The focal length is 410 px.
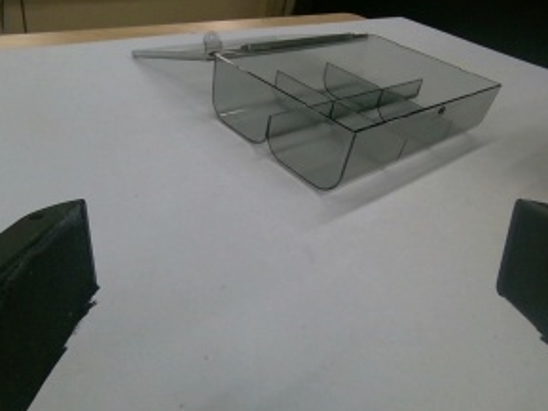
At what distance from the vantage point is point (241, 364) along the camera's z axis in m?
0.148

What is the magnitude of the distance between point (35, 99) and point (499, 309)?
0.307m

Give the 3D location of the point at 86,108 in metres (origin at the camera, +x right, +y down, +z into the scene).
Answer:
(-0.130, -0.067, 0.278)

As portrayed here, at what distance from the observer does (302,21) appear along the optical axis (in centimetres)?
63.7

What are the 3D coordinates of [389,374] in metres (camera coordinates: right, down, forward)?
(0.043, 0.063, 0.156)

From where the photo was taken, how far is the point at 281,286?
181mm

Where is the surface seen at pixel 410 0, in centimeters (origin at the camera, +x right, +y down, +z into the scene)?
(39.4, -59.5, 121.3)

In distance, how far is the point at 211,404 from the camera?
13.5 centimetres

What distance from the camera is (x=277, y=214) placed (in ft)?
0.725

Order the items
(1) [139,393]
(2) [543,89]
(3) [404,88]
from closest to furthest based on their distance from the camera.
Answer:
(1) [139,393] < (3) [404,88] < (2) [543,89]

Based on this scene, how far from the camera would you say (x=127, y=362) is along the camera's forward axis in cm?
14.0

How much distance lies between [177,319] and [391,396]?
8.4 cm

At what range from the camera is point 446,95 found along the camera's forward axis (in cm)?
34.9

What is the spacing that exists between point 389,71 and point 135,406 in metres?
0.347

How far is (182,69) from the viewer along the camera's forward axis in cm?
36.2

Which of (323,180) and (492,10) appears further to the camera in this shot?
(492,10)

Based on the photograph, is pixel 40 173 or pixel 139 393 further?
pixel 40 173

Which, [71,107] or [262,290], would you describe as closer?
[262,290]

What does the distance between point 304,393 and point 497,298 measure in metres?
0.112

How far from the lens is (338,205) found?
0.236 meters

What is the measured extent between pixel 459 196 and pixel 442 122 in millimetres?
54

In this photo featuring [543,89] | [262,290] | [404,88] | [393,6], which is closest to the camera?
[262,290]

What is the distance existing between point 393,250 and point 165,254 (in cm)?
11.4
